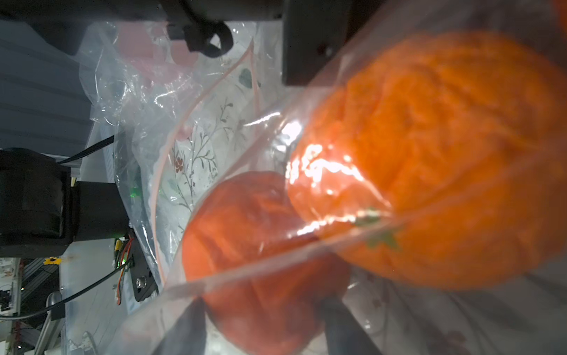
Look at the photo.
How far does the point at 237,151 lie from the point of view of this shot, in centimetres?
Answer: 18cm
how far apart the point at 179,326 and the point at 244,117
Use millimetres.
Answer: 133mm
